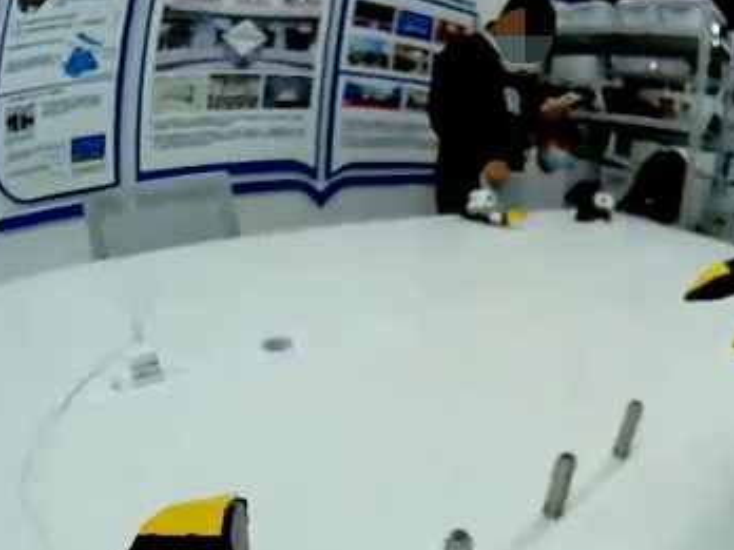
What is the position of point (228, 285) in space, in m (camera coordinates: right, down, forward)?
(-0.245, 0.016, 0.760)

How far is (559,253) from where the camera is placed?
3.247ft

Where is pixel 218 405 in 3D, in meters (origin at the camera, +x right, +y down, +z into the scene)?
(-0.157, 0.127, 0.425)

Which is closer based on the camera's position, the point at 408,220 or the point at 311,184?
the point at 408,220

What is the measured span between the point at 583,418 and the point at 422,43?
8.510 feet

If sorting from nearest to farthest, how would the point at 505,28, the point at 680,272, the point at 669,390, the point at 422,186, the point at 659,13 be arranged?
the point at 669,390 < the point at 680,272 < the point at 505,28 < the point at 659,13 < the point at 422,186

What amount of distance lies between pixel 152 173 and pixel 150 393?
180.2 cm

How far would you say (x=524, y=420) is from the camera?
392mm

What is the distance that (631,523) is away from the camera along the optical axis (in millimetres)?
250

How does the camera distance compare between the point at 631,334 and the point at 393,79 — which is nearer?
the point at 631,334

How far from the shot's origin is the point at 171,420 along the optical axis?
398 millimetres

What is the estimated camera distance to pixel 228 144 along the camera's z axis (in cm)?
209.7

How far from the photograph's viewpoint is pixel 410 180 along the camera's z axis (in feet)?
9.009

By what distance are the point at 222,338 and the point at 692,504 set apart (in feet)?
1.819

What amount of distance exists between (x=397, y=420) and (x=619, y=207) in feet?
7.125

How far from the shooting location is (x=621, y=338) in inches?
21.79

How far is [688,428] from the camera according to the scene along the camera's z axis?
0.344 meters

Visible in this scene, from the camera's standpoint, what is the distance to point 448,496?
1.006ft

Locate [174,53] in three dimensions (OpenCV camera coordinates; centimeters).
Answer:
(-97.4, -100.8, 178.9)

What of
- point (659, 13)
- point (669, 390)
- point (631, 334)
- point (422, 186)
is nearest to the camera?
point (669, 390)

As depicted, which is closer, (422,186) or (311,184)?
(311,184)

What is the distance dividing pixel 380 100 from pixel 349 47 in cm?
37.6

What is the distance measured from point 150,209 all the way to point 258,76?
4.353ft
